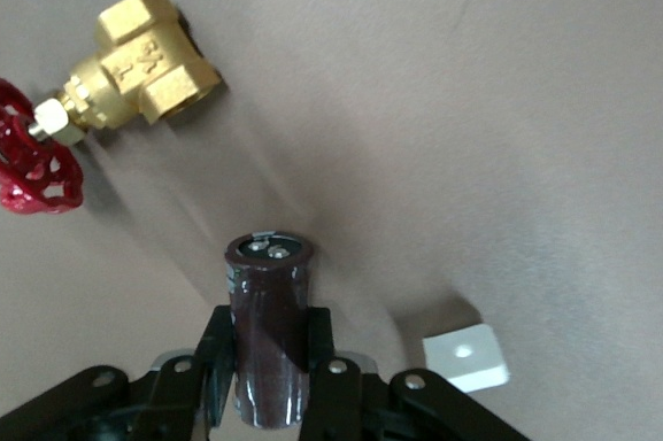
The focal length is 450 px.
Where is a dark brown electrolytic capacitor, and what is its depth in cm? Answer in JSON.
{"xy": [268, 326], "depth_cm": 14.2}
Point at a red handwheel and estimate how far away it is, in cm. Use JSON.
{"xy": [60, 173], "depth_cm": 14.8}
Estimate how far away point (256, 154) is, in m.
0.160
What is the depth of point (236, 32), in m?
0.150
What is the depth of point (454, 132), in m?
0.150
